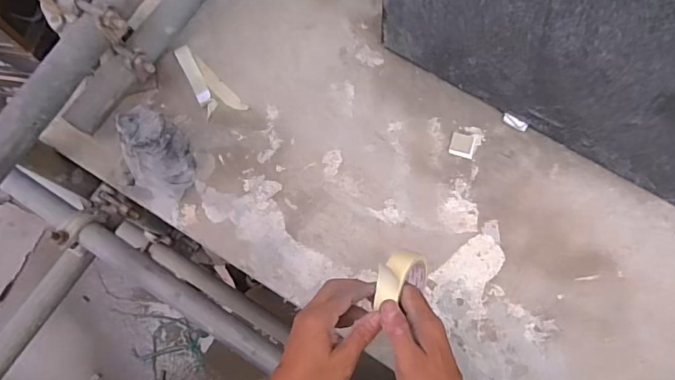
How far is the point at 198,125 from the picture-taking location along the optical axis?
2.553 ft

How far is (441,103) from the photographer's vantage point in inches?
30.13

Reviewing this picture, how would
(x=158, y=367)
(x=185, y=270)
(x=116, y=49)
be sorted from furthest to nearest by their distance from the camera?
(x=158, y=367) > (x=185, y=270) > (x=116, y=49)

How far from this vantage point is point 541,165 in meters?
0.721

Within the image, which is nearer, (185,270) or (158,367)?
(185,270)

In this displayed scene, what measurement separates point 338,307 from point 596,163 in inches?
19.93

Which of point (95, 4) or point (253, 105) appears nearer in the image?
point (95, 4)

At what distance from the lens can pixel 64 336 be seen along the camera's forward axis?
4.777ft

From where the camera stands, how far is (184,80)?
0.808m

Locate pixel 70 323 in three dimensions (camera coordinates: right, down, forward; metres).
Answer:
(-0.842, 0.425, 1.465)

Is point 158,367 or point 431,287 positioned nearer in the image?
point 431,287

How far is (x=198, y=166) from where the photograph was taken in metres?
0.750

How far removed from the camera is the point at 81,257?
0.877 m

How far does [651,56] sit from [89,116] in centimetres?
75.3

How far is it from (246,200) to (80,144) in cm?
28.5

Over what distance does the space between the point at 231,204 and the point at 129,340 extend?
38.79 inches

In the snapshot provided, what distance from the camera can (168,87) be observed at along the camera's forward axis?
81.5cm

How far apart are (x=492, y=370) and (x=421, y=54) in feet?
1.613

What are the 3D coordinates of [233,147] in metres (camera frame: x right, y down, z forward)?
(-0.168, -0.068, 0.760)

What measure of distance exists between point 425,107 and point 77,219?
650 mm

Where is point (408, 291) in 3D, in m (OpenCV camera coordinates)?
(0.071, 0.102, 0.455)

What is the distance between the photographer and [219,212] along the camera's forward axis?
2.391 feet

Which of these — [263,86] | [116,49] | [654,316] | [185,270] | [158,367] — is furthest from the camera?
[158,367]
